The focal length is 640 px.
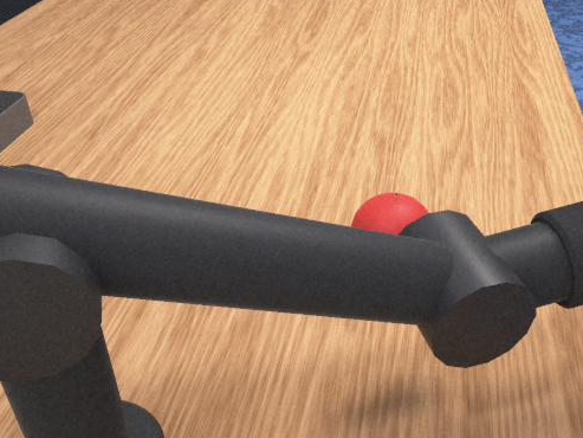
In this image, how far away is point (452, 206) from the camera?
705 millimetres

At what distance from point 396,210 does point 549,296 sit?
0.18 metres

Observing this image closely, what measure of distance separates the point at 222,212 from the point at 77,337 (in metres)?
0.10

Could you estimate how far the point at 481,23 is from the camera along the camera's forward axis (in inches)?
46.63

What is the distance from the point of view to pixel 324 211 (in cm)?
70.2

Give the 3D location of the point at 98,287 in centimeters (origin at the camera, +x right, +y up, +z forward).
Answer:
(-9.3, -3.3, 31.2)

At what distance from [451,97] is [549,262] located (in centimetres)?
55.1

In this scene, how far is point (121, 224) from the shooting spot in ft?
1.03

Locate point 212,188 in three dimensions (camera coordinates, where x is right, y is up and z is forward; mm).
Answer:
(-91, 35, 743)

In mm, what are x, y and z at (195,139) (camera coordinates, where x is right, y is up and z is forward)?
(-124, 104, 839)

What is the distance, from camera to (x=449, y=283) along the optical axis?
404 mm

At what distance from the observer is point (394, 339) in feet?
1.79

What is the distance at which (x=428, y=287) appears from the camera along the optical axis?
15.68 inches

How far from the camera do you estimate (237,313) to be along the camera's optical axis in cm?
57.7

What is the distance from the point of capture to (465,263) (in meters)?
0.41
